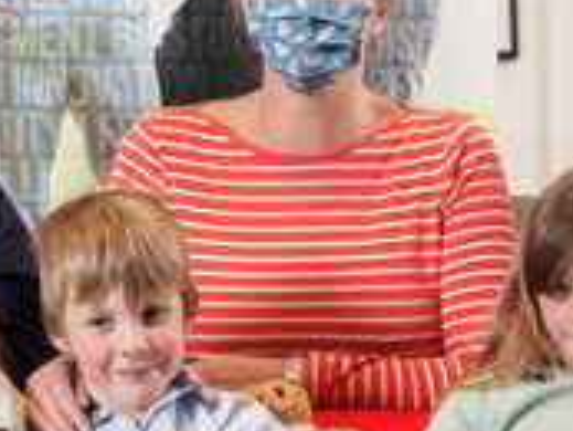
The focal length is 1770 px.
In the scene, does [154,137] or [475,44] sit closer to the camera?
[154,137]

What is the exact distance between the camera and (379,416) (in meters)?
2.46

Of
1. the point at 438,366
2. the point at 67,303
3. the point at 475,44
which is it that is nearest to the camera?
the point at 67,303

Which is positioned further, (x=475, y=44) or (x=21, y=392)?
(x=475, y=44)

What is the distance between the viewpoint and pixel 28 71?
3.56 metres

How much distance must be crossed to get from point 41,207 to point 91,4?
16.5 inches

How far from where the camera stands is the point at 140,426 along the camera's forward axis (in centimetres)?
209

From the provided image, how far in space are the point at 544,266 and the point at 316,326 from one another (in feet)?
1.65

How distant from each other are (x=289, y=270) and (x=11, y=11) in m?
1.20

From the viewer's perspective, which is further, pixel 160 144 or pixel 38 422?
pixel 160 144

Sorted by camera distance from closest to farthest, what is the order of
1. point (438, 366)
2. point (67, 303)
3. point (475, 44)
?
point (67, 303) → point (438, 366) → point (475, 44)

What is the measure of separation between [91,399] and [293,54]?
2.43ft

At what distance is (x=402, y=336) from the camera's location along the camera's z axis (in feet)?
8.57

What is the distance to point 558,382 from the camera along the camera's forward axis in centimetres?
222

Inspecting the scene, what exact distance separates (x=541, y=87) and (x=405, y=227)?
108 centimetres

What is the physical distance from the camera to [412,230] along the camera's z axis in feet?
8.63

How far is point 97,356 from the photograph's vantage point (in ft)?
6.73

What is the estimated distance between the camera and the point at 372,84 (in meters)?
3.51

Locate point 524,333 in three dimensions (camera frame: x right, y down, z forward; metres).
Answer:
(0.30, 0.15, 2.25)

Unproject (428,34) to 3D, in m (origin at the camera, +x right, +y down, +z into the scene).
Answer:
(0.28, -0.36, 3.52)

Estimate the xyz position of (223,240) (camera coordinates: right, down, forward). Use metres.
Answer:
(-0.09, 0.04, 2.65)

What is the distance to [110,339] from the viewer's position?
80.7 inches

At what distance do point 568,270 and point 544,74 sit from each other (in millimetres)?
1470
